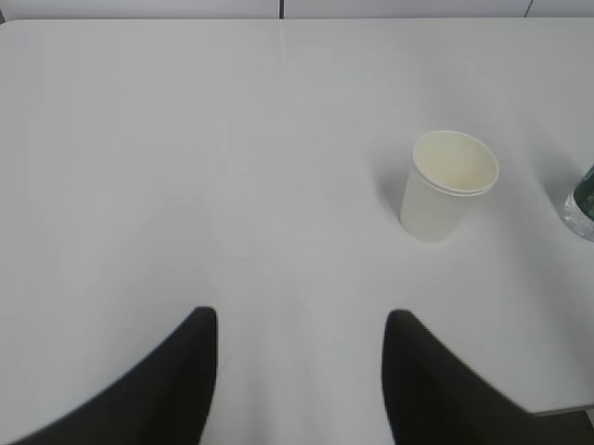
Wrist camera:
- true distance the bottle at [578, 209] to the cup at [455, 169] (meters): 0.132
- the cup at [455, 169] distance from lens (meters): 0.414
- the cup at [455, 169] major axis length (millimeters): 99
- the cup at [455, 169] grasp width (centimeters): 5.9
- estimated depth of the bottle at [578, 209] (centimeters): 43.8
